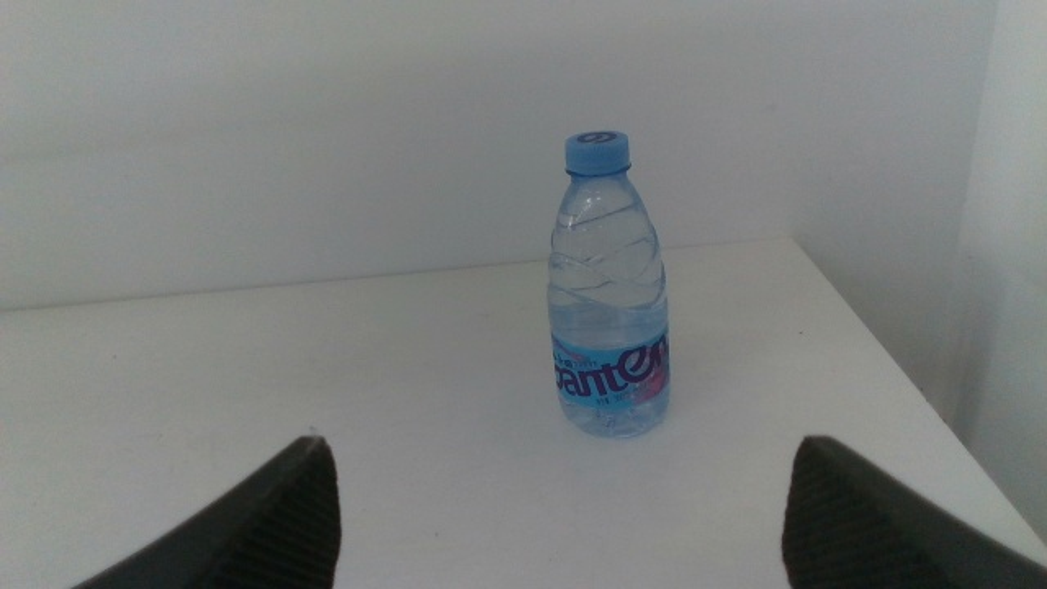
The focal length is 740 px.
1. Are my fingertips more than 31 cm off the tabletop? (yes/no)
no
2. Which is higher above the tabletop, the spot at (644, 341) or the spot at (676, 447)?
the spot at (644, 341)
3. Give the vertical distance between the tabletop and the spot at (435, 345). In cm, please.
roughly 0.0 cm
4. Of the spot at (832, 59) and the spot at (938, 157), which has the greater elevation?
the spot at (832, 59)
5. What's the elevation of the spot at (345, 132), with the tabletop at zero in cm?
roughly 12.6 cm
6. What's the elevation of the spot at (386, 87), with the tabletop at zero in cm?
roughly 15.9 cm
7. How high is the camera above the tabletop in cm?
roughly 26.0 cm
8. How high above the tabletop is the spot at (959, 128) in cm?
roughly 8.6 cm
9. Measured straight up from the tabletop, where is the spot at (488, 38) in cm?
roughly 18.8 cm
